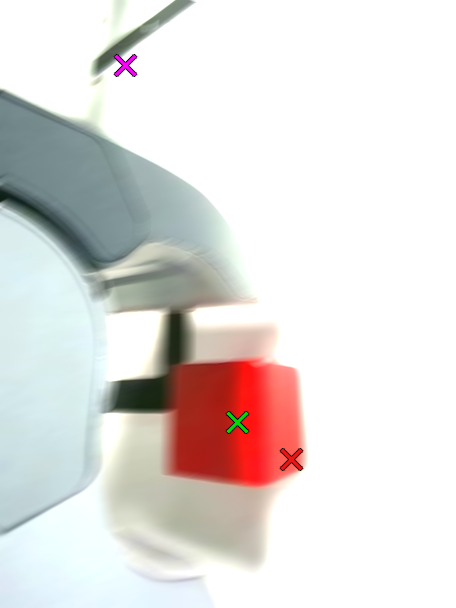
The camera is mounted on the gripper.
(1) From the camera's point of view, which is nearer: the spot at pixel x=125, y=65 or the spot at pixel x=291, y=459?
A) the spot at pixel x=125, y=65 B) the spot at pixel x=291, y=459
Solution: B
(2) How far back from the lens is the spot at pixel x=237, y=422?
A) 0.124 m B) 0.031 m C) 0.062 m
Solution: A
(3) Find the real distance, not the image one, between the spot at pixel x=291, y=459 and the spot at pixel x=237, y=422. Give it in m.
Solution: 0.028 m
